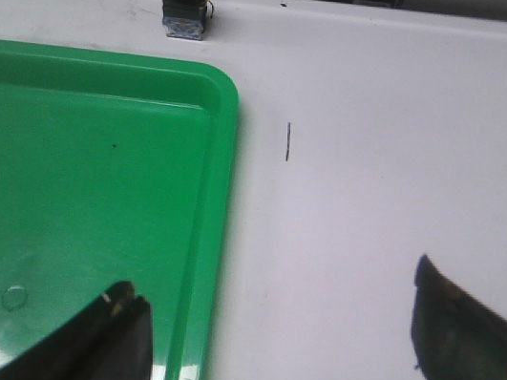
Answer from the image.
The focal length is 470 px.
Distance from the end of the fingers to the green tray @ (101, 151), please. Report lengths in cm.
28.7 cm.
